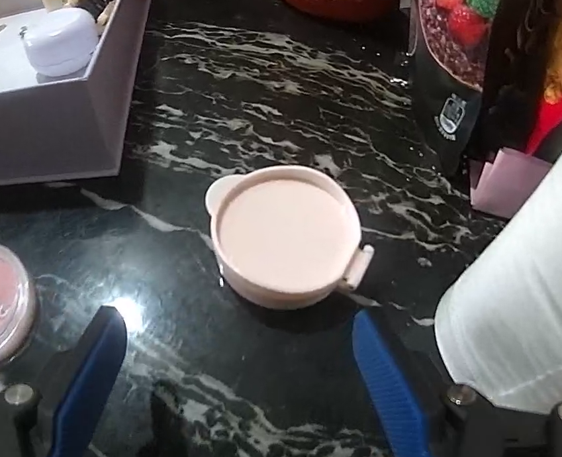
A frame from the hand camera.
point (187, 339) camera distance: 15.0 cm
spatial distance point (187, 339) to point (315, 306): 5.2 cm
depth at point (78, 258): 16.3 cm
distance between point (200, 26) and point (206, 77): 6.8 cm
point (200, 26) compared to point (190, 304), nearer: Point (190, 304)
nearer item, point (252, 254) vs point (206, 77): Point (252, 254)
